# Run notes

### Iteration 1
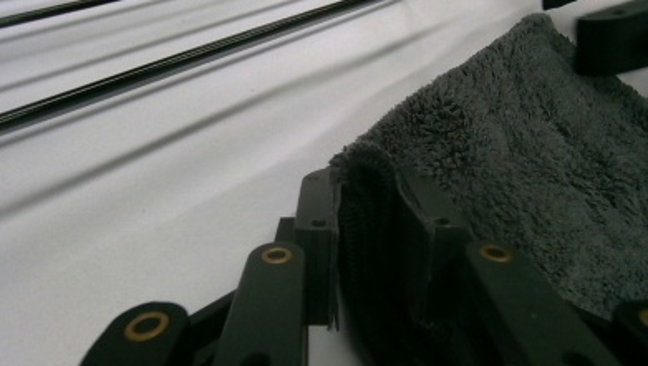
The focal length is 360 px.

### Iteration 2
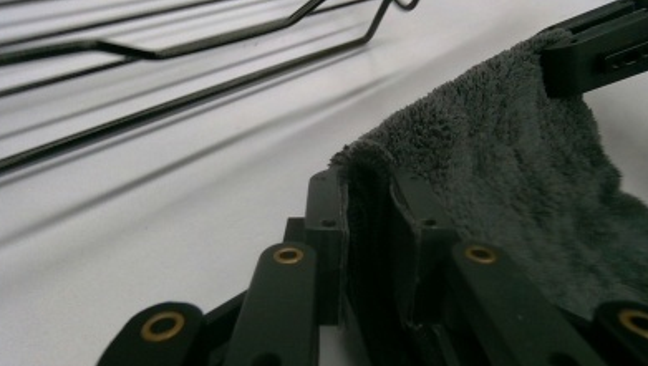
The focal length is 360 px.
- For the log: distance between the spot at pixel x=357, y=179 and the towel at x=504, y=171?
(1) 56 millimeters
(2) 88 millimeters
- (2)
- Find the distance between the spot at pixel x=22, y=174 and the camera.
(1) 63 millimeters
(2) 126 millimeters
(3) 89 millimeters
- (2)
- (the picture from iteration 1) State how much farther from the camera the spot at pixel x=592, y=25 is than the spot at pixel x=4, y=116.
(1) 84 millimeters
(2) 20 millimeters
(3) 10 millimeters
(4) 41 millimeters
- (2)
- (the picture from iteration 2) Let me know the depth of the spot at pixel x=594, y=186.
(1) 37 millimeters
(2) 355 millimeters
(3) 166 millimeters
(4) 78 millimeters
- (3)
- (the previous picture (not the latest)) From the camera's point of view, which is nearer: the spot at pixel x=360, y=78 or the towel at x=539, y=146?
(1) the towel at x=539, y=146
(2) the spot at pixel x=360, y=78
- (1)
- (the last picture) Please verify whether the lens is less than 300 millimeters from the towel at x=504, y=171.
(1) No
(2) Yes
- (2)
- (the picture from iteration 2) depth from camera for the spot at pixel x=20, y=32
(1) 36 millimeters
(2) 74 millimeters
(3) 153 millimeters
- (3)
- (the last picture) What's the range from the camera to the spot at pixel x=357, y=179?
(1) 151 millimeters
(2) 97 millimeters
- (2)
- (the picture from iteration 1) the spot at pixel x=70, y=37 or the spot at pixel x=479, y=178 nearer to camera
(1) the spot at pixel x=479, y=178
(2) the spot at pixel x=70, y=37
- (1)
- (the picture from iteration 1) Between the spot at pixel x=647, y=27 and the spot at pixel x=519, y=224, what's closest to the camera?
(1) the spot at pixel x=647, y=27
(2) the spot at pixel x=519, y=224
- (2)
